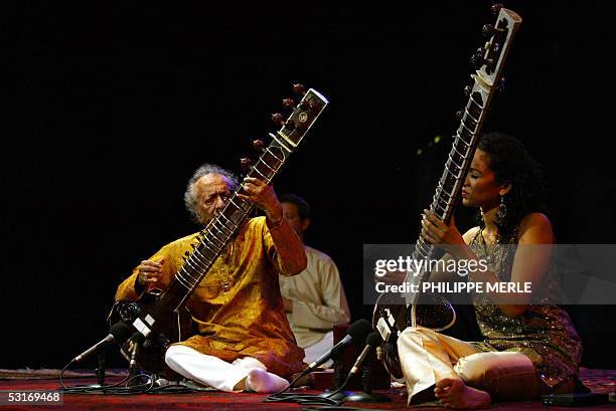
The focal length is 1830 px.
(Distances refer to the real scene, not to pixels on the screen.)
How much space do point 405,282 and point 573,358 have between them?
0.75 m

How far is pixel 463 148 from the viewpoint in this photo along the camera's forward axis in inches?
274

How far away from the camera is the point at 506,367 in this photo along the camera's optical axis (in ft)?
22.6

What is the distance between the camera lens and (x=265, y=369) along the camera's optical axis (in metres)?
8.46

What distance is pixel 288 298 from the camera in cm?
1270

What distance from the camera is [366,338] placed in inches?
270

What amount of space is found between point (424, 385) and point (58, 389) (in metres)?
2.76

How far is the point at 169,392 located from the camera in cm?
841

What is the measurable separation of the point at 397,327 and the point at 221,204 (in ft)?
6.77

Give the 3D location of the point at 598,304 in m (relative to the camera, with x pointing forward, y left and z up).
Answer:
(12.43, -1.97, -0.68)

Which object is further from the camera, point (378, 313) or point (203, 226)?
point (203, 226)

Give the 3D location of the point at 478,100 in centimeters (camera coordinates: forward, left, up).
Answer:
(691, -64, 39)

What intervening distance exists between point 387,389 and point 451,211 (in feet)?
6.04

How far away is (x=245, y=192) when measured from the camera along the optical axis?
8.23m

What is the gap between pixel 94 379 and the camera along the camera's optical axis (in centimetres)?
1115

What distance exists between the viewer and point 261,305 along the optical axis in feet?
29.1

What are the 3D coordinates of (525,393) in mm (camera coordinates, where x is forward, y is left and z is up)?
(7043, -838, -724)

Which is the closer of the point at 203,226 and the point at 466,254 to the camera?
the point at 466,254

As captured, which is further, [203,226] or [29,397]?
[203,226]

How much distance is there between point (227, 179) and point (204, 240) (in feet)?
2.76

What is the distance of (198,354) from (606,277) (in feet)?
15.2
